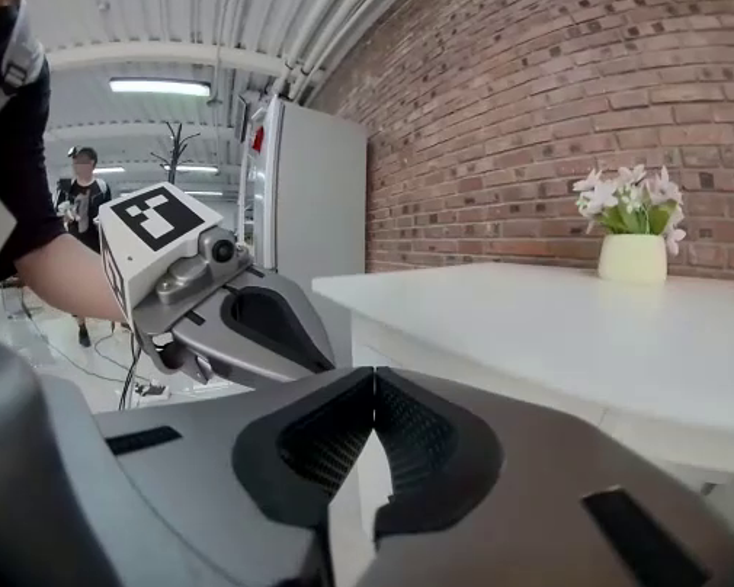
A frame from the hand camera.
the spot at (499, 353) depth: 12.5 centimetres
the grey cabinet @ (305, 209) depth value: 100.9 centimetres
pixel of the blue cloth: Blue cloth not visible
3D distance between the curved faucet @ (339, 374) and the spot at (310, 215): Can't see any curved faucet
